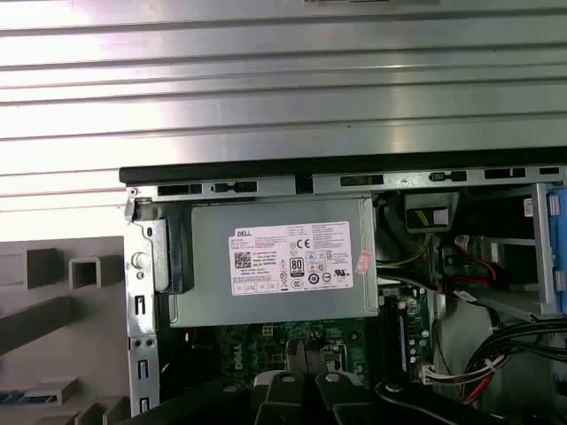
[request] Checking: how far is the spot at (x=438, y=327) from my camera right now (cm)?
[reply] about 37.5 centimeters
[request] i need the depth for the spot at (x=198, y=153)
Answer in cm.
[reply] about 38.3 centimeters
[request] Depth to the spot at (x=284, y=27), please. Answer in cm.
[reply] about 38.8 centimeters
